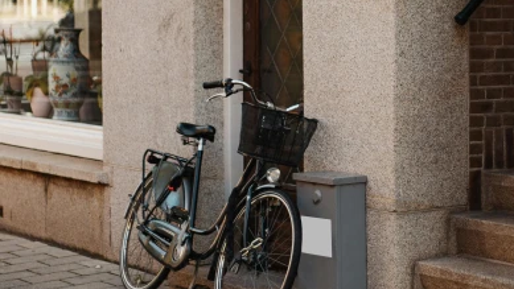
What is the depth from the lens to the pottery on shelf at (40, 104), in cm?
1110.9
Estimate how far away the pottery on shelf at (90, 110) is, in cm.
1045.3
